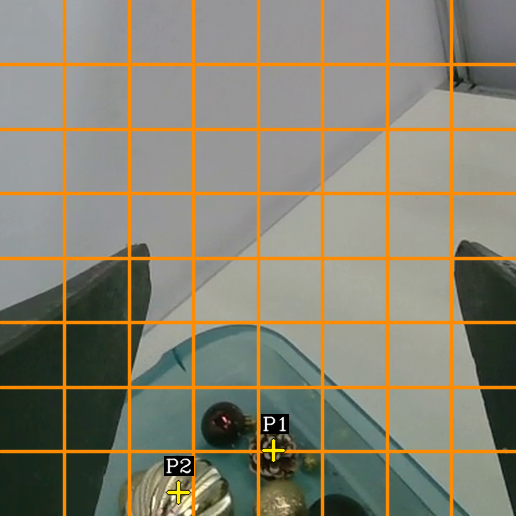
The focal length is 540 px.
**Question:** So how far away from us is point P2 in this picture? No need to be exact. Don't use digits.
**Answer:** thirty-seven centimetres

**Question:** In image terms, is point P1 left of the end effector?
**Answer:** yes

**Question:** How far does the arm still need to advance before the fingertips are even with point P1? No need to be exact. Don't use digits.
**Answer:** three centimetres

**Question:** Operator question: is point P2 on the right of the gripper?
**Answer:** no

